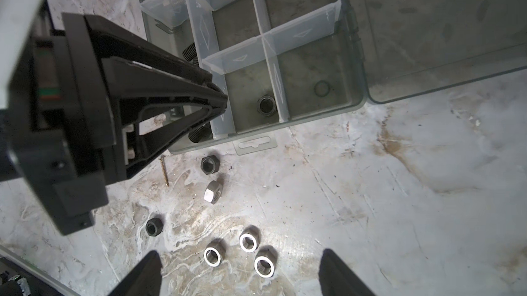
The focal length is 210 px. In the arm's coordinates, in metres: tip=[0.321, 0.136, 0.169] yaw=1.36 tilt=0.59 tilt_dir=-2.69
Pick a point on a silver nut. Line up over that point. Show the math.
Silver nut: at (213, 192)
Where the gripper would land: (291, 186)
Offset right in the picture ~ -0.085 m
Offset up in the picture ~ -0.007 m
Picture right, in the arm's axes = (cos(yaw), sin(yaw)) = (cos(1.36), sin(1.36)) = (0.209, 0.978)
Picture up, in the arm's axes = (-sin(yaw), cos(yaw)) = (-0.978, 0.209)
Move = offset right * picture right + offset up * picture up = -0.085 * (0.209, 0.978) + (-0.007) * (-0.978, 0.209) = (-0.011, -0.085) m
New position = tip + move = (0.321, 0.136) + (-0.011, -0.085) = (0.310, 0.051) m
Distance to move = sqrt((-0.011)**2 + (-0.085)**2) = 0.086 m
Lined up already (within 0.02 m)? 0.086 >= 0.02, so no
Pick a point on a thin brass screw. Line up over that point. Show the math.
Thin brass screw: at (164, 171)
Where the gripper would land: (291, 186)
Offset right in the picture ~ -0.174 m
Offset up in the picture ~ 0.009 m
Picture right, in the arm's axes = (cos(yaw), sin(yaw)) = (cos(1.36), sin(1.36)) = (0.209, 0.978)
Picture up, in the arm's axes = (-sin(yaw), cos(yaw)) = (-0.978, 0.209)
Move = offset right * picture right + offset up * picture up = -0.174 * (0.209, 0.978) + 0.009 * (-0.978, 0.209) = (-0.045, -0.168) m
New position = tip + move = (0.321, 0.136) + (-0.045, -0.168) = (0.276, -0.032) m
Distance to move = sqrt((-0.045)**2 + (-0.168)**2) = 0.174 m
Lined up already (within 0.02 m)? 0.174 >= 0.02, so no
